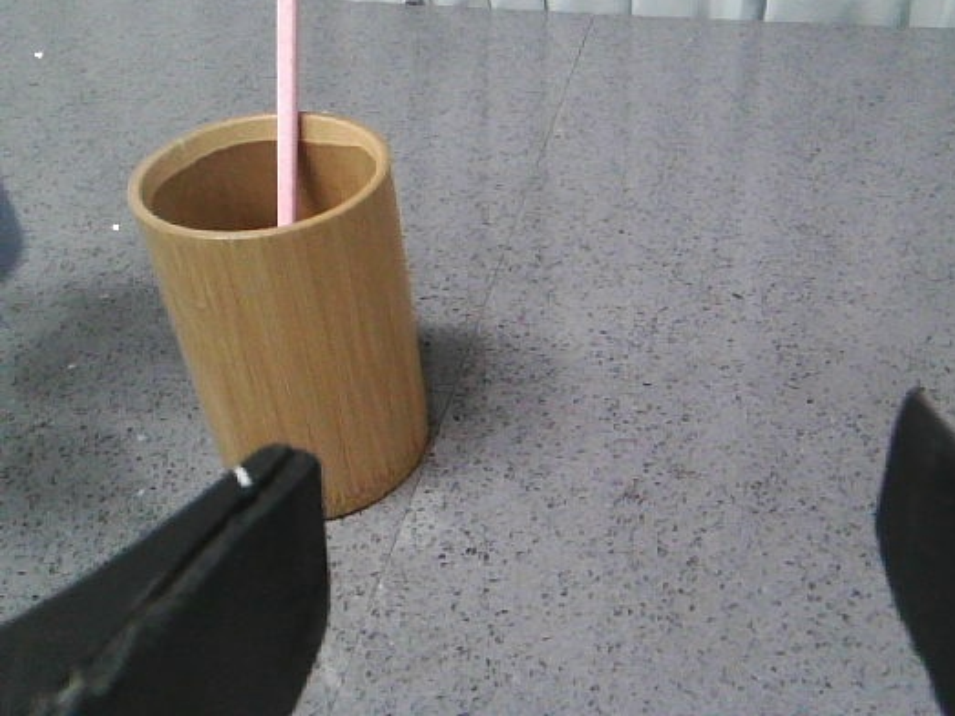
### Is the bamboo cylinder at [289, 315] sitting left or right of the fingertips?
left

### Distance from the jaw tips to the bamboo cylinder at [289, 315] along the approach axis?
6.3in

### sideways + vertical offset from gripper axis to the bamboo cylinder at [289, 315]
3.7in left / 1.8in down

